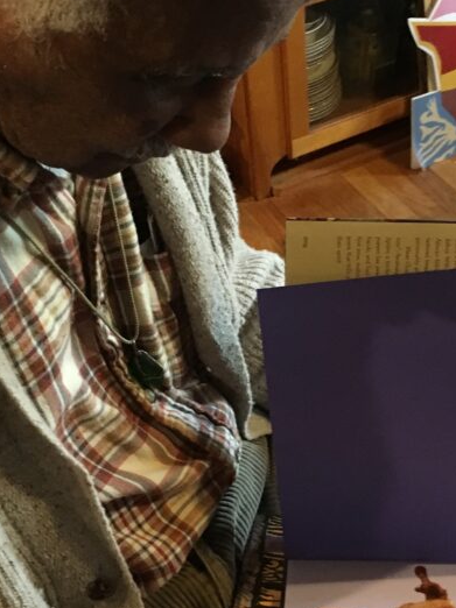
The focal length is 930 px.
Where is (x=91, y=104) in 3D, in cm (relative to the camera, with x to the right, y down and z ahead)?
(-8, -12, 60)

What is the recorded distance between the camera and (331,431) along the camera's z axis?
0.74 m

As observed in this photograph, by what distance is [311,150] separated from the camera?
2209 millimetres

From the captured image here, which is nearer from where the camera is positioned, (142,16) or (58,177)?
(142,16)

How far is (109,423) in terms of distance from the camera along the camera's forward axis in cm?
83

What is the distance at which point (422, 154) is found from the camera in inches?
86.8

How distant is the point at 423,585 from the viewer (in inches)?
30.7

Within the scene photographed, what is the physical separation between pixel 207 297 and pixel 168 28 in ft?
1.18

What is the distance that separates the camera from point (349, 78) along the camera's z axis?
2.29 meters

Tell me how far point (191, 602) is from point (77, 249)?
345 mm

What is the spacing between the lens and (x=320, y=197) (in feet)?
7.16

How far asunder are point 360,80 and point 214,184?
144 centimetres

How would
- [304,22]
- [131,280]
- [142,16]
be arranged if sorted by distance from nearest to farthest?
[142,16] → [131,280] → [304,22]

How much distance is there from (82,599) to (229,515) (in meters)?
0.20

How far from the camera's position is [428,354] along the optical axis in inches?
27.3

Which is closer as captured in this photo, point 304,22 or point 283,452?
point 283,452

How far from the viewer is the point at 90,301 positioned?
805mm

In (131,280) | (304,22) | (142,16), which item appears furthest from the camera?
(304,22)

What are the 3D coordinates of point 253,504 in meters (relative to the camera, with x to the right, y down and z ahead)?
(0.03, 0.21, 0.97)

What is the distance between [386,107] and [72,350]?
1616 mm

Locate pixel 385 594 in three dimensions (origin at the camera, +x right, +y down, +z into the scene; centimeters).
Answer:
(13, 25, 78)

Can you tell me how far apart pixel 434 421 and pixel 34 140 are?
363mm

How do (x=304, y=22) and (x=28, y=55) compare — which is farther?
(x=304, y=22)
